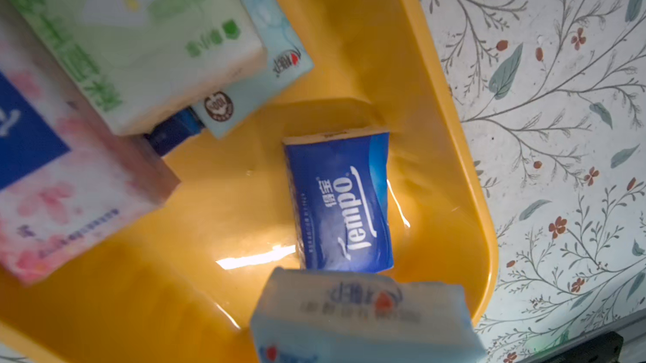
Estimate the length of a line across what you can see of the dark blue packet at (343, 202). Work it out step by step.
True size: about 4.6 cm
Edges: (294, 208), (386, 198)
Size in pixels = sqrt((386 - 294)^2 + (208 - 198)^2) = 93 px
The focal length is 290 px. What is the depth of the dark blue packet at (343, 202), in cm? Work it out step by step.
Distance = focal length * true size / size in pixels = 290 * 4.6 / 93 = 14.3 cm
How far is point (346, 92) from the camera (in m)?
0.154
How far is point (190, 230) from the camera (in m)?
0.154
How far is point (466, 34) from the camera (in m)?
0.170
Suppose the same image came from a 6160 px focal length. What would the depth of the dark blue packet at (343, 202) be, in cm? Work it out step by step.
Distance = focal length * true size / size in pixels = 6160 * 4.6 / 93 = 304.7 cm
